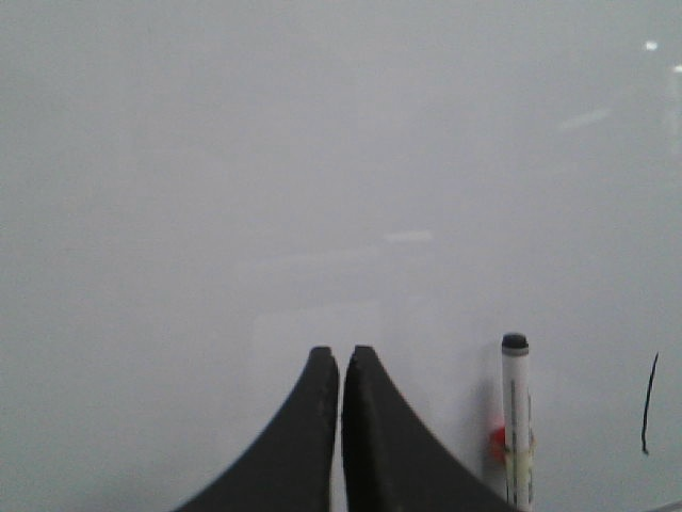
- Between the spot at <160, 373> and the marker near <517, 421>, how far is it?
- About 198 millimetres.
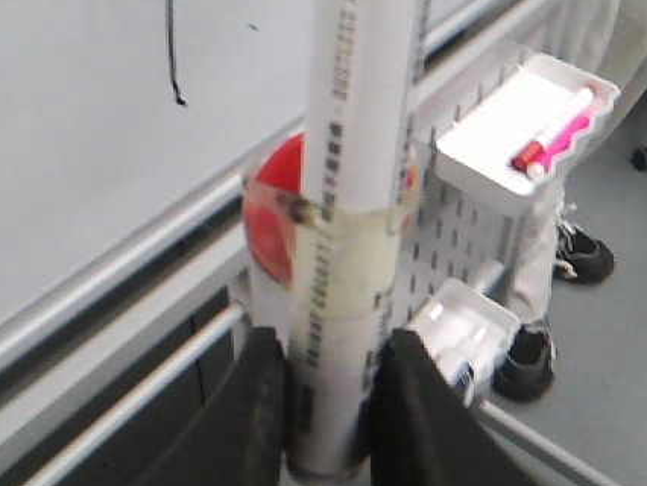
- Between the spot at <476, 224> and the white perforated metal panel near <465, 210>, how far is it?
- About 60 millimetres.
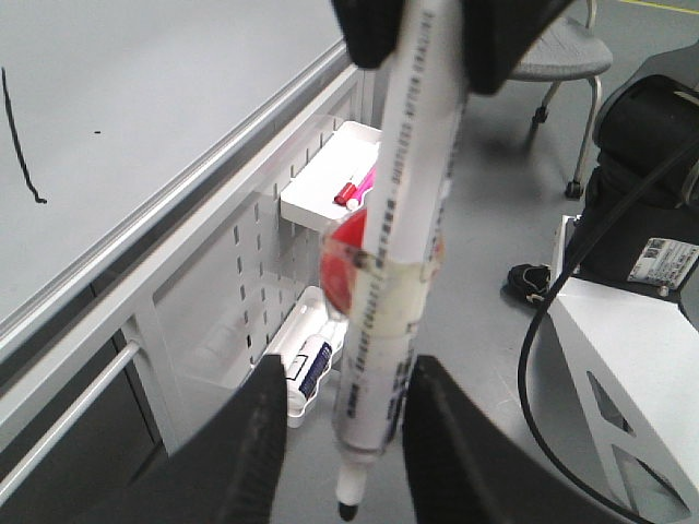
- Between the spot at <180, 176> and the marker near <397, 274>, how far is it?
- About 333 millimetres.
